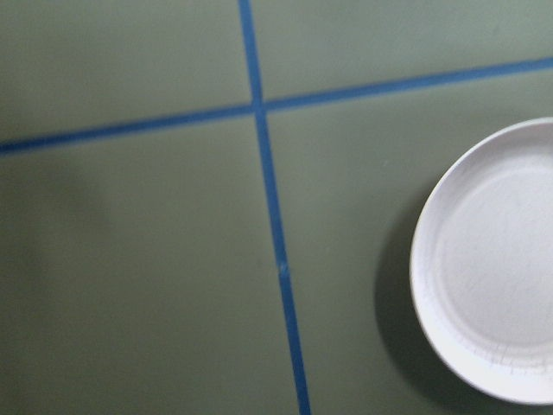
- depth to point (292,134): 0.335 meters
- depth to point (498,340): 0.346 meters
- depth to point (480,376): 0.333 meters
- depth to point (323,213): 0.340 meters
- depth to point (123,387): 0.345 meters
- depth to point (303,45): 0.331 meters
